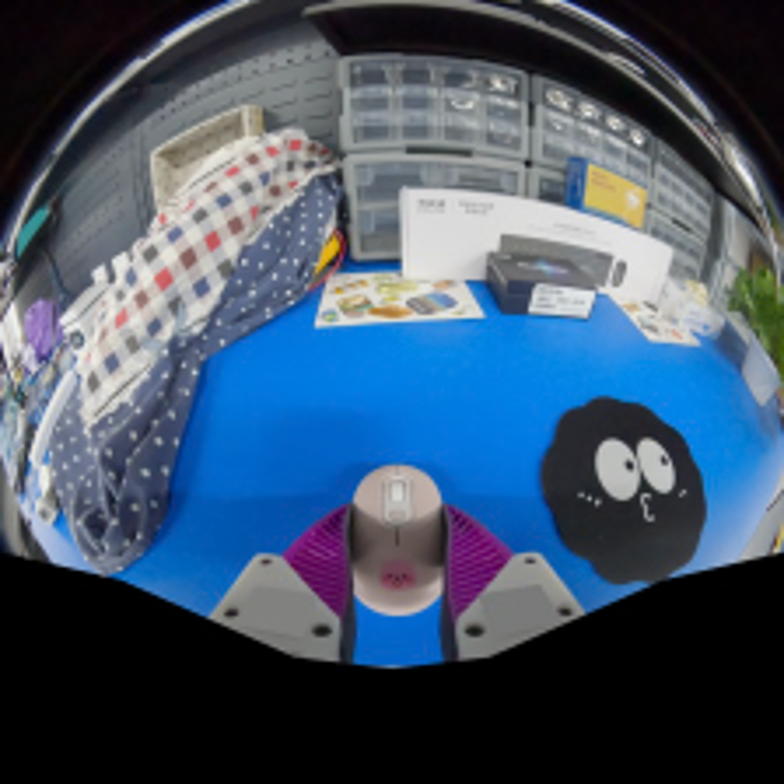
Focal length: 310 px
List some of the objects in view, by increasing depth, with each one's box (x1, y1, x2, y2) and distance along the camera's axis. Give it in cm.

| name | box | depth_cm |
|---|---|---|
| checkered cloth | [77, 130, 336, 427] | 25.5 |
| yellow blue box | [564, 158, 648, 231] | 30.4 |
| small black box | [486, 252, 595, 318] | 34.8 |
| clear plastic drawer cabinet | [343, 154, 525, 259] | 38.5 |
| white product box | [399, 189, 672, 304] | 38.8 |
| sticker sheet | [315, 273, 486, 329] | 41.0 |

